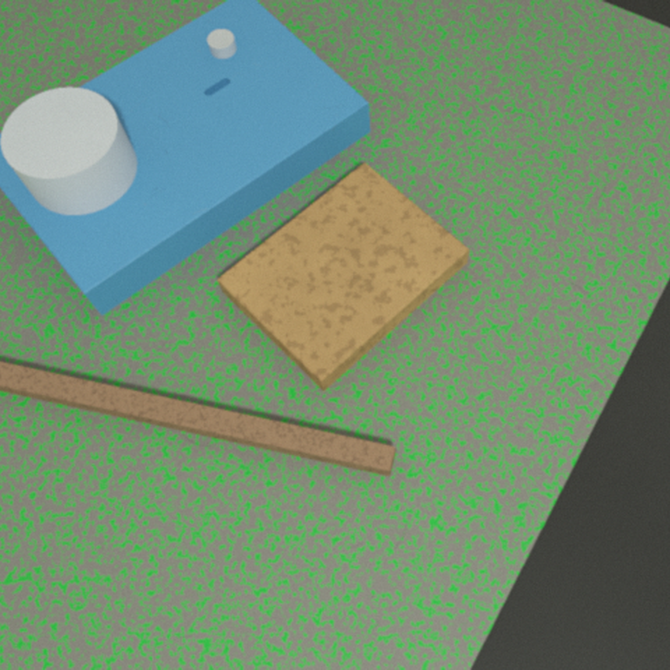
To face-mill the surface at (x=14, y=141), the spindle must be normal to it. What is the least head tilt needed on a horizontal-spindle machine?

90°.

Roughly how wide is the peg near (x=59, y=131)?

5.1cm.

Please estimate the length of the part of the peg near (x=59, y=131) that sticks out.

2.8cm.

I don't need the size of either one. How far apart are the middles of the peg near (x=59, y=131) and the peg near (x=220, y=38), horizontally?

9.8cm.

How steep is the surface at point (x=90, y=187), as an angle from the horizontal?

90°.

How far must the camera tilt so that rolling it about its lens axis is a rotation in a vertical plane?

65°.

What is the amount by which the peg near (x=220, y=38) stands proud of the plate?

0.7cm.

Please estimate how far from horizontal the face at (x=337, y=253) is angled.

0°.

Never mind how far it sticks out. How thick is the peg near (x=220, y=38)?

1.4cm.

